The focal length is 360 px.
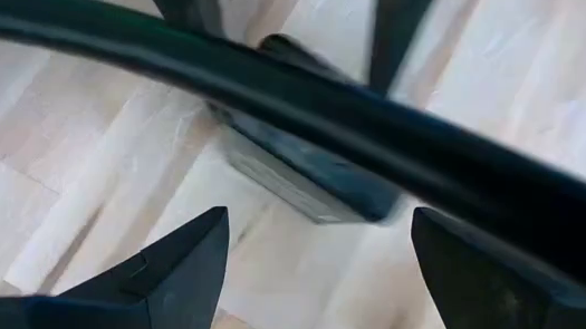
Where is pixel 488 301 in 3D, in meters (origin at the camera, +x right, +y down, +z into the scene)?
(0.039, 0.028, 0.073)

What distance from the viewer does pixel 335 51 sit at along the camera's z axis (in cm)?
19.8

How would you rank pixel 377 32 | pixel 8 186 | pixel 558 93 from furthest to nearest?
pixel 558 93
pixel 8 186
pixel 377 32

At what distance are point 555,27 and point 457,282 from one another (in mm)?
215

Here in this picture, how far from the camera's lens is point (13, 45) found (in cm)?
17.6

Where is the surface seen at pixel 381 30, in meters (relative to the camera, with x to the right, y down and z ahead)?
(0.028, -0.043, 0.116)

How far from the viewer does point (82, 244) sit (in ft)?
0.53

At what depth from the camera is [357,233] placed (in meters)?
0.18

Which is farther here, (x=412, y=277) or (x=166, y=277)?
(x=412, y=277)

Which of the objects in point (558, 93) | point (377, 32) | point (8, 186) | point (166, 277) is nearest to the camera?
point (166, 277)

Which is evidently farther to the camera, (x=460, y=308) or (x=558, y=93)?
(x=558, y=93)

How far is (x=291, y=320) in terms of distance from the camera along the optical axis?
0.553 feet

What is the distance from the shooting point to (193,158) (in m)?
0.18

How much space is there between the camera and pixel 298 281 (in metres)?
0.17

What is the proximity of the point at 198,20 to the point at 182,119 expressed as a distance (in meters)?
0.07

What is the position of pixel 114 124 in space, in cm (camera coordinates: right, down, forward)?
(-8.8, -2.0, 17.5)

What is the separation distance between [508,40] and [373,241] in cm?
14.6

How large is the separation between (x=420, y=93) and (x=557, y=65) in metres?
0.09

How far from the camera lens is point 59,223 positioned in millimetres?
163

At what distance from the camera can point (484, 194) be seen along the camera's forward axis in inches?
1.80

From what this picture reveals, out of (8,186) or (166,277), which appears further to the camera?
(8,186)

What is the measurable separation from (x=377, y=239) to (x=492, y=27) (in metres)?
0.15

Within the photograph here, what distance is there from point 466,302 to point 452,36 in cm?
17.5
